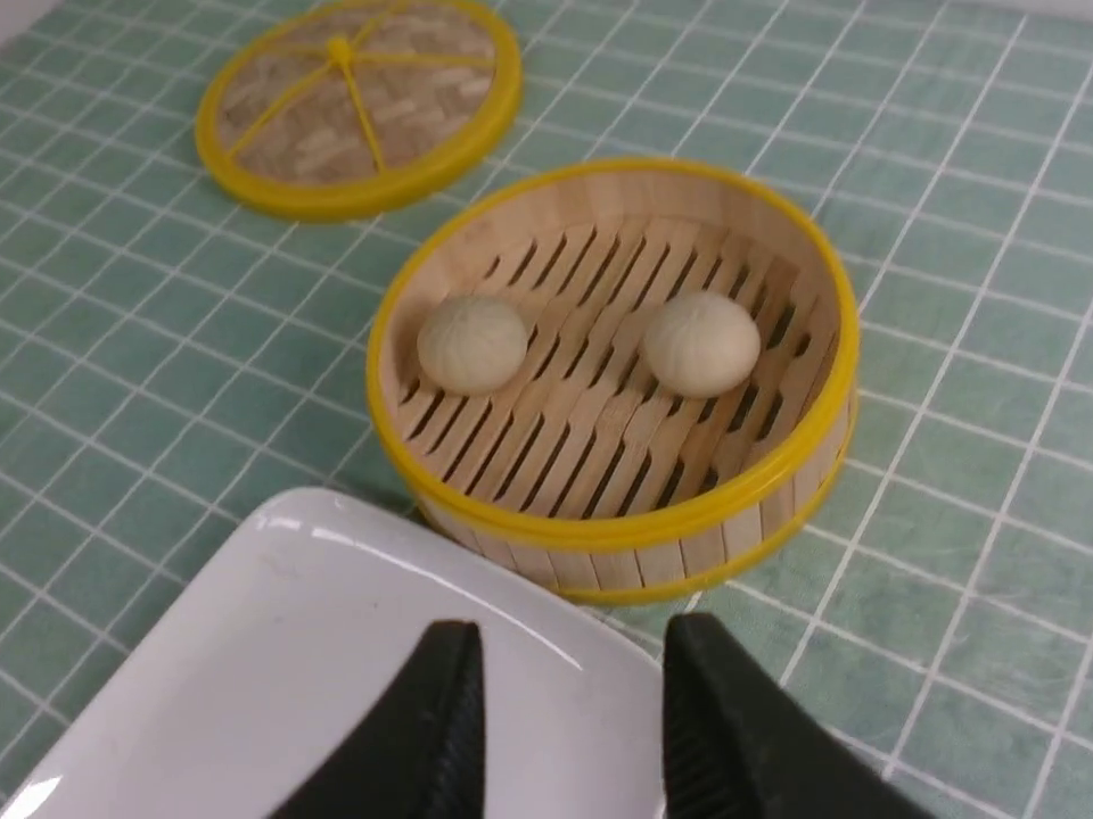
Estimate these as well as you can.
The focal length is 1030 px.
Measure the width of the basket located at (621, 487) from the image. Report lengths in meters. Answer: 0.219 meters
